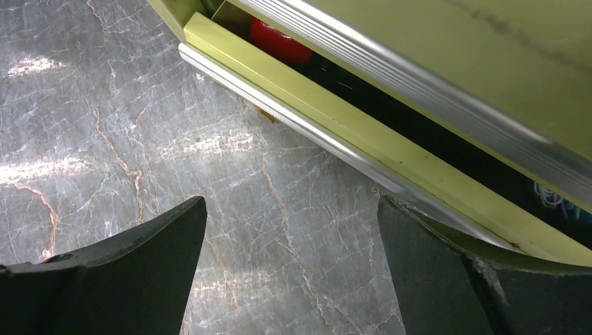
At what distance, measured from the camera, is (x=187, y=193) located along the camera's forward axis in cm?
20.4

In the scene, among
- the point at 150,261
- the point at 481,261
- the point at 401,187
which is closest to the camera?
the point at 481,261

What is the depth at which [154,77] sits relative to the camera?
0.709 ft

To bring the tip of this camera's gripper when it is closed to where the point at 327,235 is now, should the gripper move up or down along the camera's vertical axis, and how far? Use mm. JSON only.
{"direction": "down", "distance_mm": 27}

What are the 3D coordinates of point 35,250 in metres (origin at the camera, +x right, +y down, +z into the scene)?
(-0.180, 0.057, 0.207)

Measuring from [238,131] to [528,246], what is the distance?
0.550 feet

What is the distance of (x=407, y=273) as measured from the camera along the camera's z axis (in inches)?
4.36

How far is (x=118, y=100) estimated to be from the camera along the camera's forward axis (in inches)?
8.50

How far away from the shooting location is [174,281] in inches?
4.29

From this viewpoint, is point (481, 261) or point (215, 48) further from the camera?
point (215, 48)

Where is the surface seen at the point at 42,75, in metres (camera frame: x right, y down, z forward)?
(-0.188, -0.070, 0.223)

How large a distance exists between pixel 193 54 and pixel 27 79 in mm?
167

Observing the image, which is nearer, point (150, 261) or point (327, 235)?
point (150, 261)

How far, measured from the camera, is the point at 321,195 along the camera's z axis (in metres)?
0.198

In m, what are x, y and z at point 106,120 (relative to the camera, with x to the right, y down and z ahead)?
(-0.135, -0.035, 0.215)

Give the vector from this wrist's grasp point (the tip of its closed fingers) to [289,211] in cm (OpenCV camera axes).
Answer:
(-0.2, 1.2, 4.9)

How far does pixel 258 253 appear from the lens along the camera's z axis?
19.7cm

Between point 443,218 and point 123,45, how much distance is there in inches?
9.43

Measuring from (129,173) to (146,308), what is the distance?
0.144 meters

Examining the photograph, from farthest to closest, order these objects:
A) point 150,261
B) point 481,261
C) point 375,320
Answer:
point 375,320
point 150,261
point 481,261

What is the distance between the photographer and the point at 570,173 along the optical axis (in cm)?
9.5

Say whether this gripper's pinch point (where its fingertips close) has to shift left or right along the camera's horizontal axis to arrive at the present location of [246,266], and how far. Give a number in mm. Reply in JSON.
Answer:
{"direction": "left", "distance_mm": 30}

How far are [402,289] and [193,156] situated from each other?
0.154 meters

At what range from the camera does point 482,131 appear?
0.329ft

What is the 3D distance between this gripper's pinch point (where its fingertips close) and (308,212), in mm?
50

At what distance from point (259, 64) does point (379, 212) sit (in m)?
0.090

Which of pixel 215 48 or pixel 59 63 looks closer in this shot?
pixel 215 48
